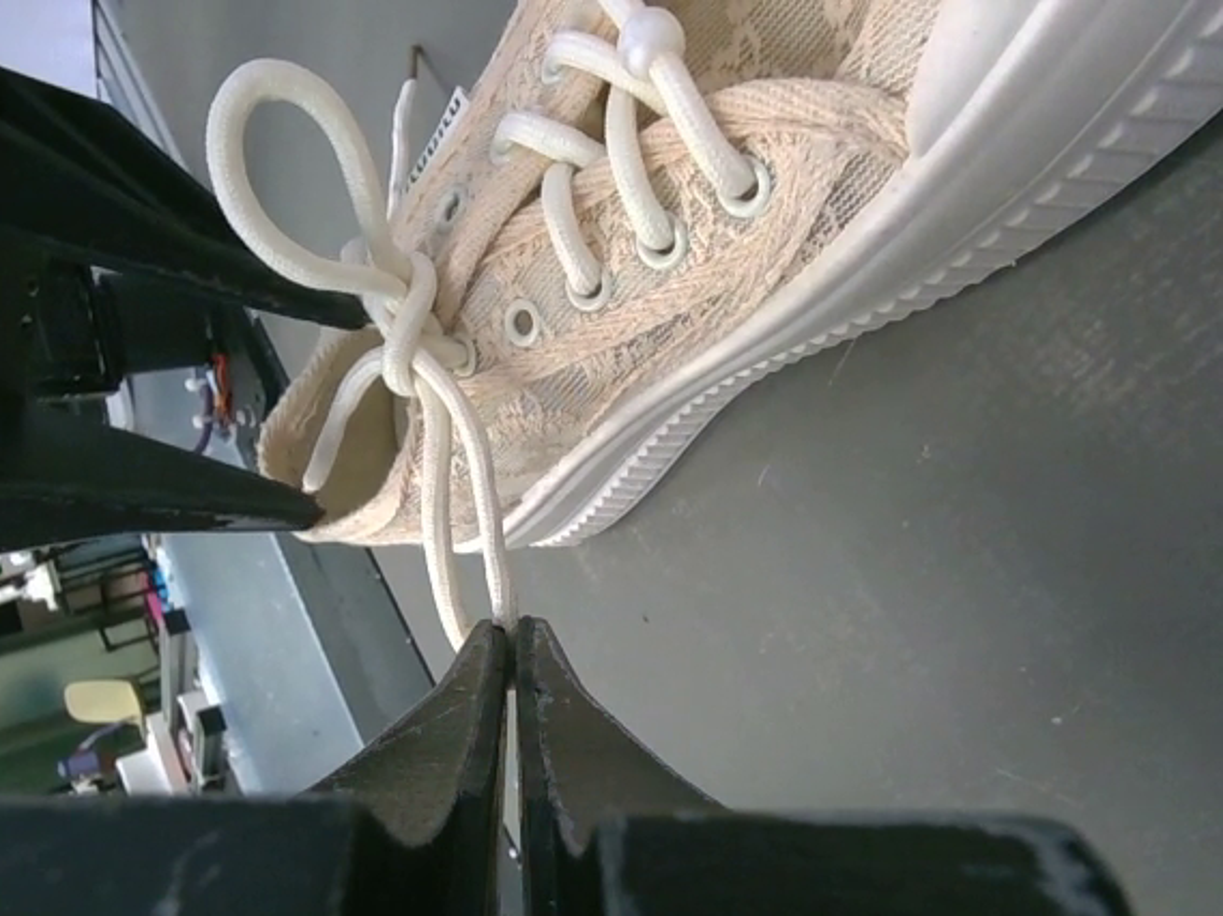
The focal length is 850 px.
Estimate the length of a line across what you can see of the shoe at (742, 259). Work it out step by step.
Physical size ≈ 16.8 cm
Edge pixels: (312, 360), (1151, 165)
Size in the image = √((1151 - 312)² + (360 - 165)²) = 861 px
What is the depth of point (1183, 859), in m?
0.143
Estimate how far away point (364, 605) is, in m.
0.447
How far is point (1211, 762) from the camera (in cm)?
13.5
